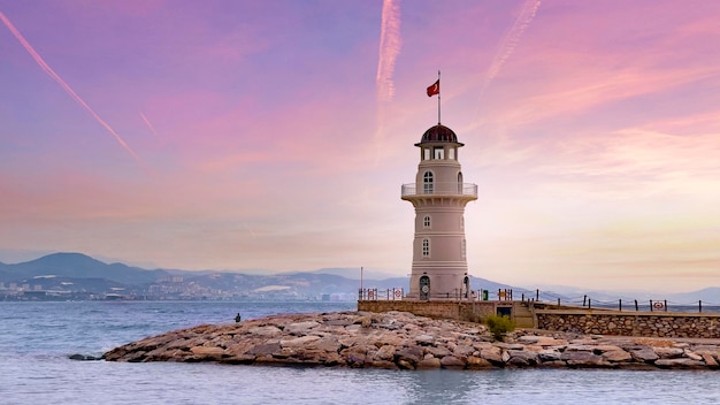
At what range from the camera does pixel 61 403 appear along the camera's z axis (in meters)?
33.5

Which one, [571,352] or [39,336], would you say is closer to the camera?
[571,352]

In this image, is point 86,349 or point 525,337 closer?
point 525,337

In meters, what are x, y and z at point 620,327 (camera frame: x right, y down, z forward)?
(13.17, 6.31, 48.34)

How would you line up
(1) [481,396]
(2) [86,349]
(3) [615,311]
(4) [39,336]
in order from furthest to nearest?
1. (4) [39,336]
2. (2) [86,349]
3. (3) [615,311]
4. (1) [481,396]

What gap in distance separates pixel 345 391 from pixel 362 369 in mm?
5821

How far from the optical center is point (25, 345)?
6544 centimetres

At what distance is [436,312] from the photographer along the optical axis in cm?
5178

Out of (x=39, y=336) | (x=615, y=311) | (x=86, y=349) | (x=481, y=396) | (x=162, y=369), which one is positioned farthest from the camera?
(x=39, y=336)

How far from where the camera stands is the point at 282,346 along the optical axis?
43500mm

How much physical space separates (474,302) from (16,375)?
2338 centimetres

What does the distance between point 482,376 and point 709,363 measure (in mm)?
10276

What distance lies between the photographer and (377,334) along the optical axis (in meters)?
44.8

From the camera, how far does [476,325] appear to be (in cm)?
5016

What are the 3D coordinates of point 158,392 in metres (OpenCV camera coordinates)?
(-7.39, 6.96, 35.00)

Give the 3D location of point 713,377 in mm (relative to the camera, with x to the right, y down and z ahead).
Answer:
(14292, 7088, 38656)

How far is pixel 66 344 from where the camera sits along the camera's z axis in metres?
66.1

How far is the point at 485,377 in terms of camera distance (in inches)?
1519

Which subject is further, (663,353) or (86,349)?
(86,349)

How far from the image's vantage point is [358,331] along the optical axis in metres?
45.4

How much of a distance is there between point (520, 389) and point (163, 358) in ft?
58.6

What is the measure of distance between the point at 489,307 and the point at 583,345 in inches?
344

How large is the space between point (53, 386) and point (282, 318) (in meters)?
14.9
